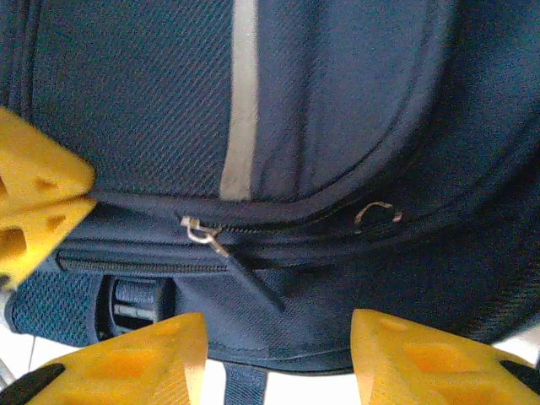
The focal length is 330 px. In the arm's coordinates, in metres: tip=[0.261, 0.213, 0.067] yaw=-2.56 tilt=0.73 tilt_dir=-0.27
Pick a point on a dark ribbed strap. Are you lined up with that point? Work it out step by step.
Dark ribbed strap: at (246, 381)
Where the gripper would land if lowered vertically: (317, 307)
Gap right in the image ≈ -0.052 m
Gap up in the image ≈ -0.047 m
Image right, in the arm's axes = (cos(yaw), sin(yaw)) = (cos(-2.56), sin(-2.56)) = (-0.836, -0.549)
Image up, in the arm's axes = (-sin(yaw), cos(yaw)) = (0.549, -0.836)
Move = gap right × image right + gap up × image up = -0.052 × (-0.836, -0.549) + (-0.047) × (0.549, -0.836) = (0.018, 0.068) m
New position = tip + move = (0.261, 0.213) + (0.018, 0.068) = (0.279, 0.281) m
Length of the move = √(0.018² + 0.068²) = 0.070 m
Lined up (within 0.02 m)? 0.070 ≥ 0.02, so no
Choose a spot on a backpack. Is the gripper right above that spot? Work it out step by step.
Backpack: at (308, 162)
Where the gripper would land if lowered vertically: (317, 307)
Gap right in the image ≈ 0.007 m (as if seen from straight overhead; perspective puts the point's pixel left of the landing spot)
Gap up in the image ≈ 0.048 m
Image right, in the arm's axes = (cos(yaw), sin(yaw)) = (cos(-2.56), sin(-2.56)) = (-0.836, -0.549)
Image up, in the arm's axes = (-sin(yaw), cos(yaw)) = (0.549, -0.836)
Move = gap right × image right + gap up × image up = 0.007 × (-0.836, -0.549) + 0.048 × (0.549, -0.836) = (0.021, -0.044) m
New position = tip + move = (0.261, 0.213) + (0.021, -0.044) = (0.282, 0.169) m
Length of the move = √(0.021² + (-0.044)²) = 0.049 m
Lined up (within 0.02 m)? 0.049 ≥ 0.02, so no
